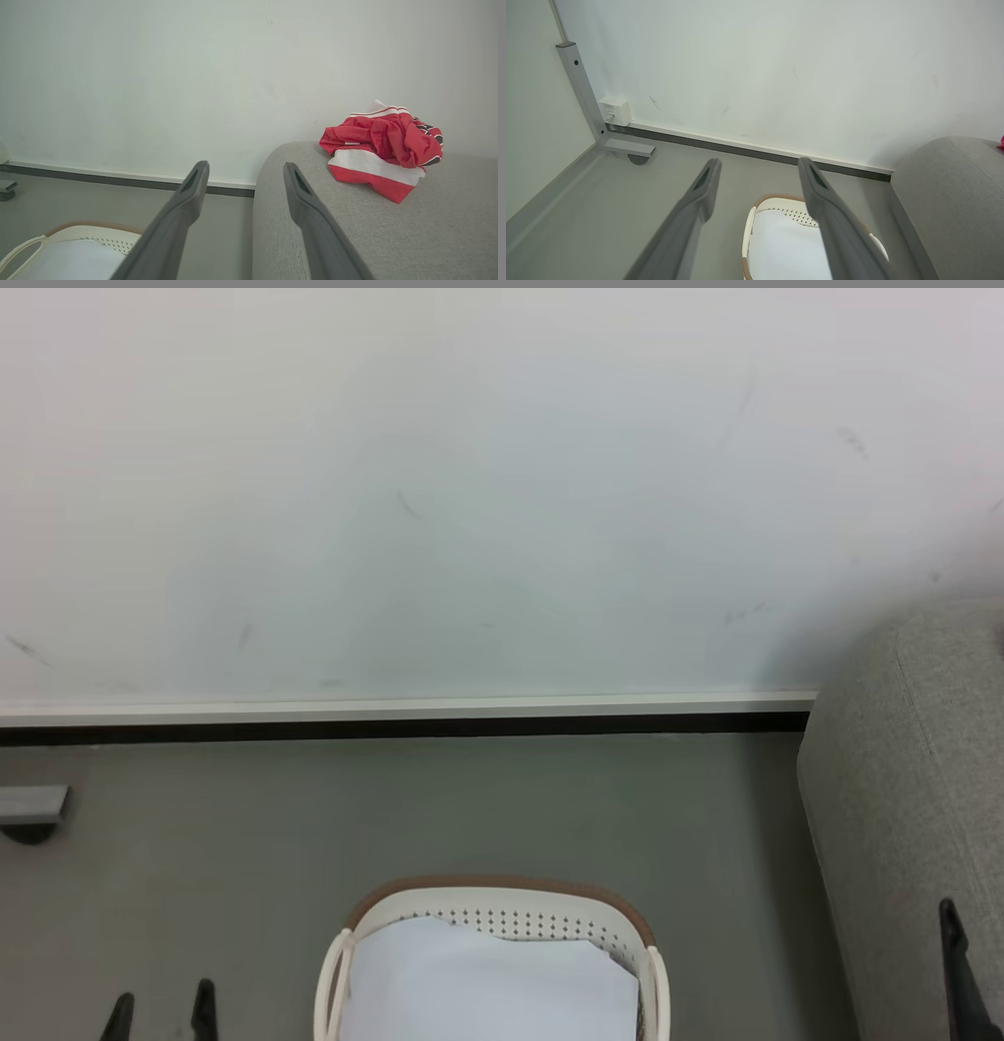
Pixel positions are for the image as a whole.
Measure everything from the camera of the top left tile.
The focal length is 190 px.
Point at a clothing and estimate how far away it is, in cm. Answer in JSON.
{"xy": [380, 150], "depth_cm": 30.0}
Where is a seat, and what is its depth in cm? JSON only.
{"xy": [408, 233], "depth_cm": 23.5}
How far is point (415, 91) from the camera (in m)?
0.539
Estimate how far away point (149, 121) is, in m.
0.625
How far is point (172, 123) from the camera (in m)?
0.625
